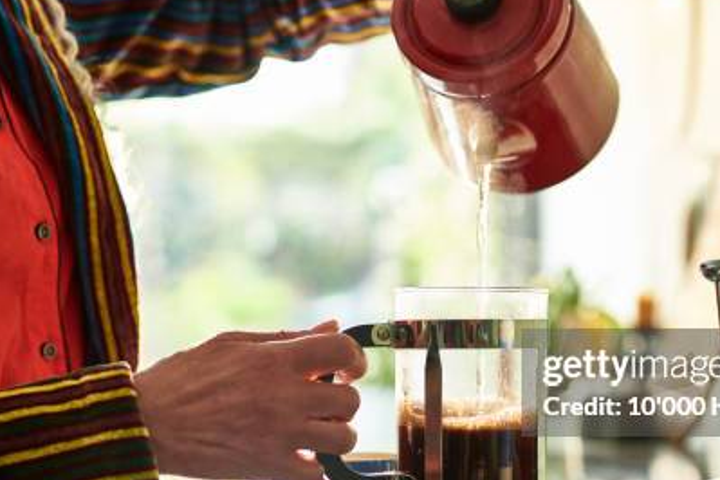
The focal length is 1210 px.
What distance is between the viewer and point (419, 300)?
0.81m

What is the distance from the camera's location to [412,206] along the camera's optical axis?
6.12 m

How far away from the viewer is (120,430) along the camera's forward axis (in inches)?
27.0

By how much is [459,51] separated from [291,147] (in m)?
6.95

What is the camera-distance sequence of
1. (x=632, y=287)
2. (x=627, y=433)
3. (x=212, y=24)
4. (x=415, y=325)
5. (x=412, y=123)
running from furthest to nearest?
(x=412, y=123)
(x=632, y=287)
(x=627, y=433)
(x=212, y=24)
(x=415, y=325)

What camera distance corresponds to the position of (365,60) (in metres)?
7.62

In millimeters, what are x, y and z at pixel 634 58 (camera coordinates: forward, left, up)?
(3011, -690, 456)

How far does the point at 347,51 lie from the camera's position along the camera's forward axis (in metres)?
7.03

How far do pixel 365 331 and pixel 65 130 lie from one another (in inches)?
11.7

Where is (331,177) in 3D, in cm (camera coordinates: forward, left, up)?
(760, 18, 39)

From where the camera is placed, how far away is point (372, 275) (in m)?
6.94

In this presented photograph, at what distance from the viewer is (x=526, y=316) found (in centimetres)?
82

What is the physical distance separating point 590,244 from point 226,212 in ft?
14.7

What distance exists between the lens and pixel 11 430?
68 centimetres

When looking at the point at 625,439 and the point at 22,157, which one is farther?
the point at 625,439

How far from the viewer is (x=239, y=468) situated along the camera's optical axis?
71cm

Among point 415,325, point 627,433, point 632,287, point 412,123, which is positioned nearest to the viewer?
point 415,325

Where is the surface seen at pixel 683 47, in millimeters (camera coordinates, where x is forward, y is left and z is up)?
(2607, -704, 420)

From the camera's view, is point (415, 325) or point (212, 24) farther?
point (212, 24)

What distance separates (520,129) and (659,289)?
2.14 meters

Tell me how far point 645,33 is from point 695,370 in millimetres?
1969

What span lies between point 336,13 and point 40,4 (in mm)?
330

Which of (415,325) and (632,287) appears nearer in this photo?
(415,325)
